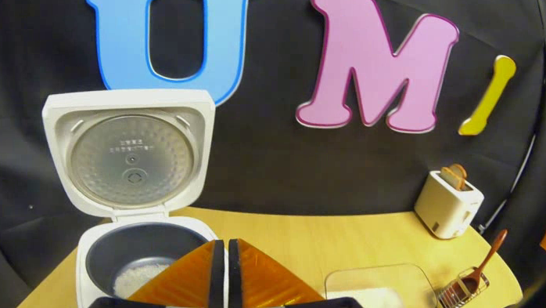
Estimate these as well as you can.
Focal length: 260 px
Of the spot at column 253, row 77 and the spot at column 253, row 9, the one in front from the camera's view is the spot at column 253, row 9.
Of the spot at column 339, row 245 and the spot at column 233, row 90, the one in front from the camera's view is the spot at column 233, row 90.
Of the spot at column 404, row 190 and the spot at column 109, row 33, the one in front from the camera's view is the spot at column 109, row 33.
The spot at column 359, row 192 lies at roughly 0.641 m from the camera.
